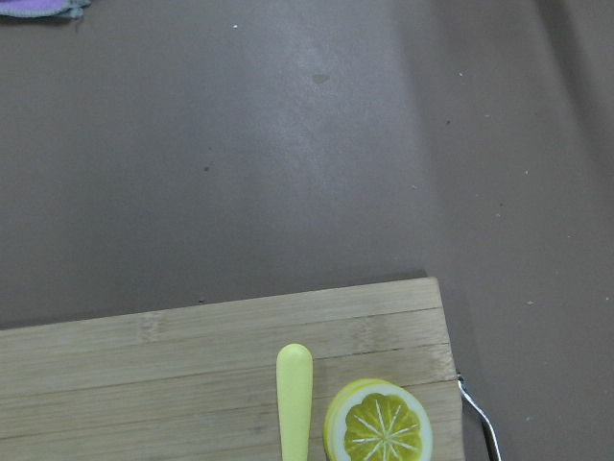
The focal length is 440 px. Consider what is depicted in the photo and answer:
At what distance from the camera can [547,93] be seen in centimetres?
34.6

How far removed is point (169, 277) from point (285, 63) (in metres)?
0.185

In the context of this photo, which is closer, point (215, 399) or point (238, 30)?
point (215, 399)

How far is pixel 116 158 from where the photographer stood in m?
0.325

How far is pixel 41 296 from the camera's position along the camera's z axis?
29.8 cm

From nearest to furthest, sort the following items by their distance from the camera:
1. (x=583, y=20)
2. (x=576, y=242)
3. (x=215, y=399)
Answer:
(x=215, y=399) → (x=576, y=242) → (x=583, y=20)

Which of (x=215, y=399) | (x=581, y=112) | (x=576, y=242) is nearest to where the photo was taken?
(x=215, y=399)

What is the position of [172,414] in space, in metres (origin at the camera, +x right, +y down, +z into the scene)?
(-0.082, 0.112, 0.267)

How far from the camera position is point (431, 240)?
1.032ft

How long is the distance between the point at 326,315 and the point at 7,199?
241 mm

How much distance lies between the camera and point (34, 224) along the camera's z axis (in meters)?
0.311

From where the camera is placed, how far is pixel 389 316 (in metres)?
0.283

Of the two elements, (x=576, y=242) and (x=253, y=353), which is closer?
(x=253, y=353)

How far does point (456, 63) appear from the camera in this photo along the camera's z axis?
35.1 cm

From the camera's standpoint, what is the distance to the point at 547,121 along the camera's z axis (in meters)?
0.340

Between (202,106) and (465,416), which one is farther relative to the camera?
(202,106)

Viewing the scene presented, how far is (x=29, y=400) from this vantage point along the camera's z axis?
26.8cm

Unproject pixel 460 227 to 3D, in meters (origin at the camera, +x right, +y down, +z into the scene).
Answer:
(0.109, -0.001, 0.318)

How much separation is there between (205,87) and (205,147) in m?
0.050

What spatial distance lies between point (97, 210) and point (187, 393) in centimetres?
14.3

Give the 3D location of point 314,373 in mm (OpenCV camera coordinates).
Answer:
(4, 89, 273)

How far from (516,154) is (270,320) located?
0.220 m

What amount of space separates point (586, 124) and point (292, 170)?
0.754 feet
